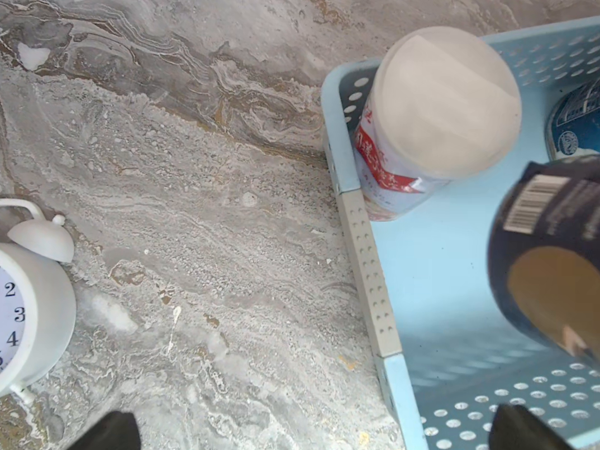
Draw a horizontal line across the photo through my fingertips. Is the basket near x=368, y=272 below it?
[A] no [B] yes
[A] no
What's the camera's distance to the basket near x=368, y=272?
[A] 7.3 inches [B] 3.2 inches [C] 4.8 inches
[A] 7.3 inches
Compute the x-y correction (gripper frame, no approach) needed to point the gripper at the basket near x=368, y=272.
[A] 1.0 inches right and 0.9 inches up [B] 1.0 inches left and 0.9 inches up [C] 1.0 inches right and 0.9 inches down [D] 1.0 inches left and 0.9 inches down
[C] 1.0 inches right and 0.9 inches down
